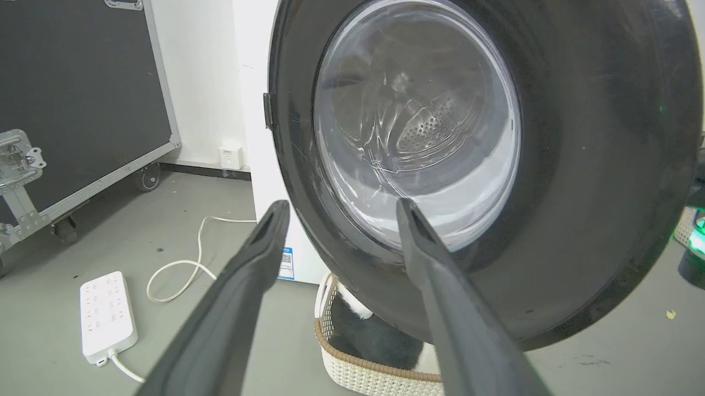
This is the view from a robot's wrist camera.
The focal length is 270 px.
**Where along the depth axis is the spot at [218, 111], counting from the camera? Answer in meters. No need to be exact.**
1.11 m

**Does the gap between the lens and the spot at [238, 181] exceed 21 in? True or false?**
True

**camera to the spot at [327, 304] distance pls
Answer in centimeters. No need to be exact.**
55 cm

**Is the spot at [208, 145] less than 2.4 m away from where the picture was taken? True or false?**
True

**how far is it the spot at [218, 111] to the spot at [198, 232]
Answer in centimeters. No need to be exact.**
51 cm

